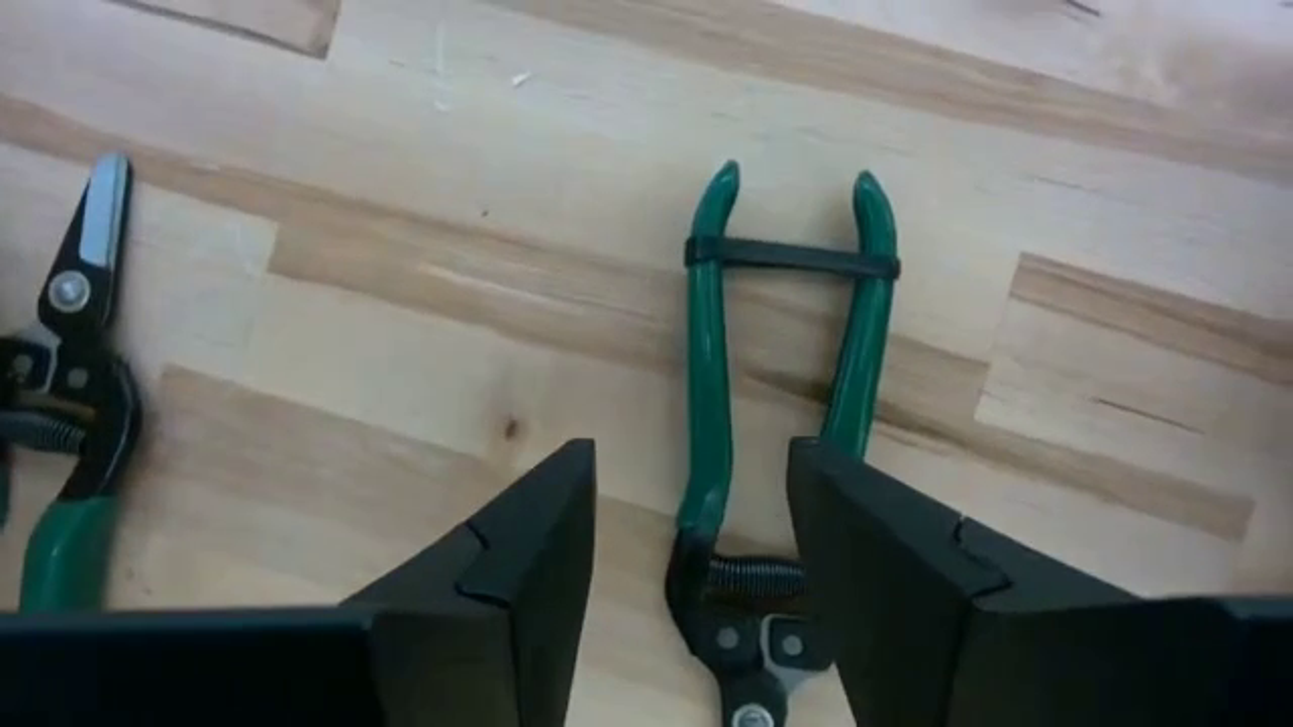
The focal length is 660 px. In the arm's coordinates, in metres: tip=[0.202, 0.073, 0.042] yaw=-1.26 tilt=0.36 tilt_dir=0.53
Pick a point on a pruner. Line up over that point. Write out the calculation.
Pruner: pixel (69, 392)
Spot straight below the gripper: (704, 436)
Gap right in the image ≈ -0.160 m
Gap up in the image ≈ 0.009 m
Image right, in the arm's axes = (cos(yaw), sin(yaw)) = (cos(-1.26), sin(-1.26)) = (0.306, -0.952)
Image up, in the arm's axes = (-sin(yaw), cos(yaw)) = (0.952, 0.306)
Move = gap right * image right + gap up * image up = -0.160 * (0.306, -0.952) + 0.009 * (0.952, 0.306) = (-0.040, 0.155) m
Target = tip + move = (0.202, 0.073) + (-0.040, 0.155) = (0.162, 0.228) m
Distance to move = sqrt((-0.040)^2 + 0.155^2) = 0.160 m
Lined up before the move (within 0.02 m)? 0.160 >= 0.02, so no
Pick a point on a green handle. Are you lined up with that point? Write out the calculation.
Green handle: pixel (65, 562)
Spot straight below the gripper: (704, 436)
Gap right in the image ≈ -0.156 m
Gap up in the image ≈ -0.032 m
Image right, in the arm's axes = (cos(yaw), sin(yaw)) = (cos(-1.26), sin(-1.26)) = (0.306, -0.952)
Image up, in the arm's axes = (-sin(yaw), cos(yaw)) = (0.952, 0.306)
Move = gap right * image right + gap up * image up = -0.156 * (0.306, -0.952) + (-0.032) * (0.952, 0.306) = (-0.078, 0.139) m
Target = tip + move = (0.202, 0.073) + (-0.078, 0.139) = (0.124, 0.212) m
Distance to move = sqrt((-0.078)^2 + 0.139^2) = 0.159 m
Lined up (within 0.02 m)? 0.159 >= 0.02, so no
